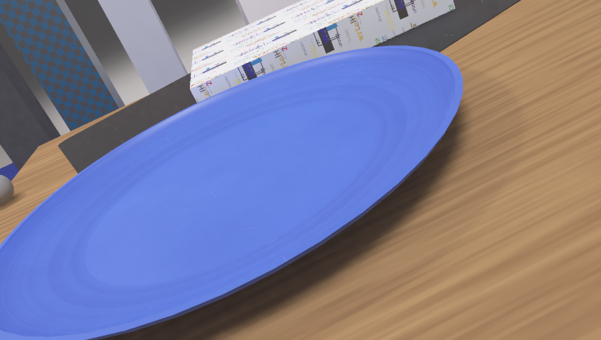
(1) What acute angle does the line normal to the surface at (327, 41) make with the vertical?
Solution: 90°
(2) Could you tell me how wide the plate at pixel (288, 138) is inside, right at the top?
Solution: 25.6 centimeters
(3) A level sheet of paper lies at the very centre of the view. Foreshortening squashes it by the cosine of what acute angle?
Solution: 67°
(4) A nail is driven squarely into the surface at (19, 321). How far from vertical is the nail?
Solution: 25°
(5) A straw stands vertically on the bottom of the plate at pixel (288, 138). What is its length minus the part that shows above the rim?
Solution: 1.6 centimeters
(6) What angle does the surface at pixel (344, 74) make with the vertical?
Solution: 71°
